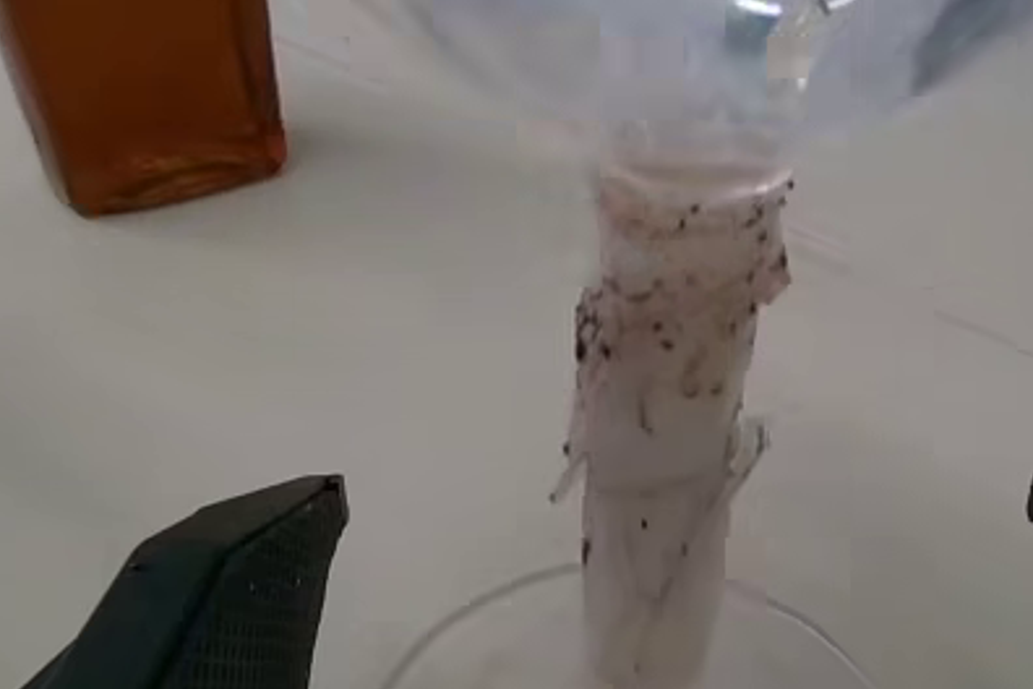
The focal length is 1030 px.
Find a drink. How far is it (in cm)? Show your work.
Position in the image: (126, 6)
Endpoints: (10, 58), (268, 20)
Size in the image = sqrt((268 - 10)^2 + (58 - 20)^2) = 261 px
True size: about 5.7 cm
Depth = focal length * true size / size in the image = 1030 * 5.7 / 261 = 22.5 cm
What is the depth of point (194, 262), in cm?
23.5
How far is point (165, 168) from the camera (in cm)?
25.0
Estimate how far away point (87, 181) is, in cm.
24.3
